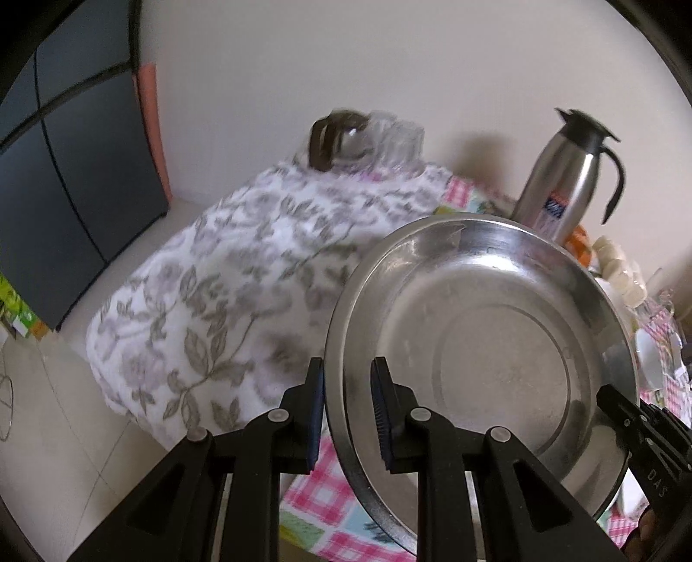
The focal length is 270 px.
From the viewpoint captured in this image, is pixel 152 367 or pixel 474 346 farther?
pixel 152 367

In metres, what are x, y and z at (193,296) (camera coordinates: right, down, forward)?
(-0.177, -0.001, 0.275)

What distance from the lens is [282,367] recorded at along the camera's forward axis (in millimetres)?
236

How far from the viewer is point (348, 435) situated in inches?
3.55

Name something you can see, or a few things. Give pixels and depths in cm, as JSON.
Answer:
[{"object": "floral cloth", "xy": [216, 303], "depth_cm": 27.3}, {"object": "large round steel plate", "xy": [485, 346], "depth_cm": 15.1}]

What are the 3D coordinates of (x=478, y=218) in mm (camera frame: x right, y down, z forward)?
(93, -55, 164)

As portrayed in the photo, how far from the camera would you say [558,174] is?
288 millimetres

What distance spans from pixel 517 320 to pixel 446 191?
38.9cm

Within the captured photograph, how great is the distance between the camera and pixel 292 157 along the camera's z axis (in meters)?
0.52

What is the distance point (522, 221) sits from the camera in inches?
15.31

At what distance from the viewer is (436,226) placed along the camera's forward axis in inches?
6.35

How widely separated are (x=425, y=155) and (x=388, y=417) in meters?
0.64

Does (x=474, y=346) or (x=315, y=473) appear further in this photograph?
(x=315, y=473)

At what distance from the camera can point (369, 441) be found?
107mm

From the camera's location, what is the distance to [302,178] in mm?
455

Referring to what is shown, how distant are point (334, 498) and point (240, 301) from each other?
0.22 meters

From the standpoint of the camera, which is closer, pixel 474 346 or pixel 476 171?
pixel 474 346

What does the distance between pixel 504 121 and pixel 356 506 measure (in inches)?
27.21
